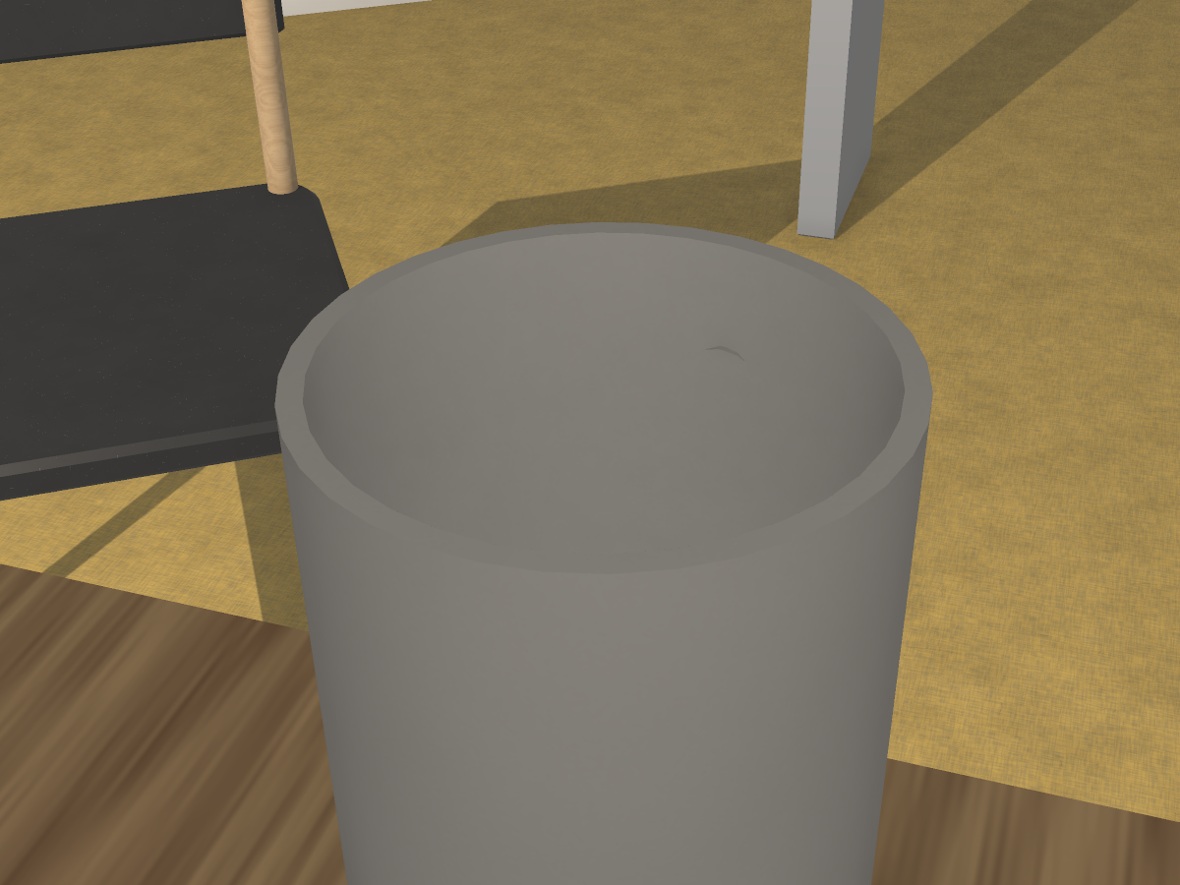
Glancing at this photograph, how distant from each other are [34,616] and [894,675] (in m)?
0.177

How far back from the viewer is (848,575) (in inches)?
6.31

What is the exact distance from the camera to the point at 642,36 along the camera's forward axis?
10.156 ft

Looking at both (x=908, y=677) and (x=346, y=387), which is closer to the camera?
(x=346, y=387)

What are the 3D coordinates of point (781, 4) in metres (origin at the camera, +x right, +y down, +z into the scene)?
(0.387, -0.887, 3.235)

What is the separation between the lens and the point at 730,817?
0.557ft

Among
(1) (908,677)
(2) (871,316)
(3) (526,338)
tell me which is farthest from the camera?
(1) (908,677)

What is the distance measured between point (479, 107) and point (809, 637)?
273.6 centimetres

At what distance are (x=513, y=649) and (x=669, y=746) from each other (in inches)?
0.78

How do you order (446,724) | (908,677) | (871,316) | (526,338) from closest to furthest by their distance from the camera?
1. (446,724)
2. (871,316)
3. (526,338)
4. (908,677)

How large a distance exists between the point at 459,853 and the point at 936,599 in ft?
5.166

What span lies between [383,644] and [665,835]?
0.036 m

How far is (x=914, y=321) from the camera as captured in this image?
218.1cm

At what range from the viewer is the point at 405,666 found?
0.536 ft

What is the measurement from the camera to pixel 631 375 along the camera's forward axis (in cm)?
21.7

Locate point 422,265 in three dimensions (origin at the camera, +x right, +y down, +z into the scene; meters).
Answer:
(-0.021, -0.022, 0.199)

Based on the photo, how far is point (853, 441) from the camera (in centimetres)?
19.8

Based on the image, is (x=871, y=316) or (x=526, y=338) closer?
(x=871, y=316)

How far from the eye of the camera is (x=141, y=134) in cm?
274.6

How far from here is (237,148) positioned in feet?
8.821

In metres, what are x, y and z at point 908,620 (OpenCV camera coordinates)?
(0.333, 0.187, 1.670)

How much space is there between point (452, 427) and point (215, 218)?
1.285m

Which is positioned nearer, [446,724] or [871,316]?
[446,724]
